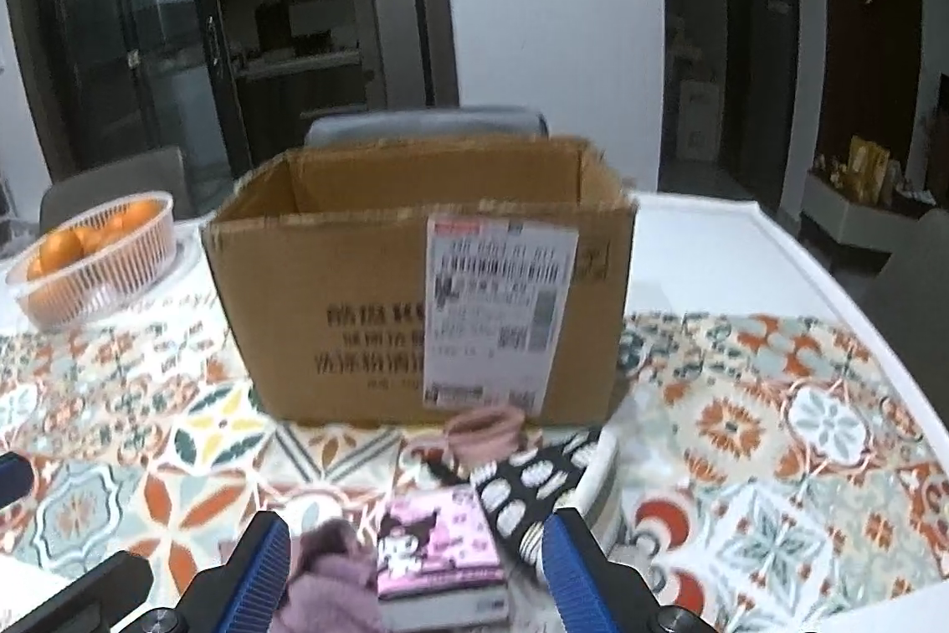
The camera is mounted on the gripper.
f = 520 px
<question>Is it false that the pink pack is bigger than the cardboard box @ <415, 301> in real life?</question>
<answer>yes</answer>
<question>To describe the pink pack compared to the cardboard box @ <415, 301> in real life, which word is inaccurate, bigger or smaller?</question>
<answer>bigger</answer>
